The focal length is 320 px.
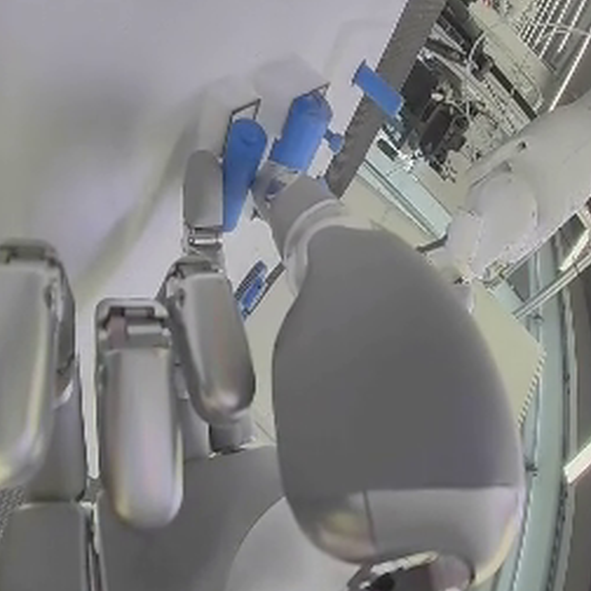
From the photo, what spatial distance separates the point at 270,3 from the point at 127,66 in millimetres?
64

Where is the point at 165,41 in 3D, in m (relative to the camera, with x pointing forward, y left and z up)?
(0.073, 0.036, 0.058)

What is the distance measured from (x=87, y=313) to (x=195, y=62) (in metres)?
0.092

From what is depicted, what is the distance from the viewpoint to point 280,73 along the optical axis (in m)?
0.130

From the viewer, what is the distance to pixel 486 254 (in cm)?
32.8

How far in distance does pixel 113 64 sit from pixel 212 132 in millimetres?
50

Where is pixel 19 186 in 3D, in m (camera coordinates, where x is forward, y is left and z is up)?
(0.058, 0.069, 0.021)

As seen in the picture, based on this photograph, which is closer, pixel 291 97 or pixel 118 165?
pixel 118 165

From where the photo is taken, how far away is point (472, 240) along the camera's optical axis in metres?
0.332

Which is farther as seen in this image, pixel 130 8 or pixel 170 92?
pixel 170 92

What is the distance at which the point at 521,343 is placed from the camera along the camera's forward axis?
106.3 centimetres

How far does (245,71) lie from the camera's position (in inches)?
4.46

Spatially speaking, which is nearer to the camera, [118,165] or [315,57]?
[118,165]

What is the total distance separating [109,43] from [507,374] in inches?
53.84

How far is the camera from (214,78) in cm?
10.1

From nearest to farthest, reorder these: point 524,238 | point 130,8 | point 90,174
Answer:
1. point 130,8
2. point 90,174
3. point 524,238

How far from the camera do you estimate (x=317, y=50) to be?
15.5 centimetres

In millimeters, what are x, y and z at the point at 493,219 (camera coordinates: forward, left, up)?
(315, -224, 64)

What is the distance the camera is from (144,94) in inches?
3.08

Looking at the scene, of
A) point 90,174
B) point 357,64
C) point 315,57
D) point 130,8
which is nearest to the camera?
point 130,8

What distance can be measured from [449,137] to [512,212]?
1.497 meters

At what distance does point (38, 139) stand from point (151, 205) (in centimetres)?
5.7

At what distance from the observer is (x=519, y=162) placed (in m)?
0.309
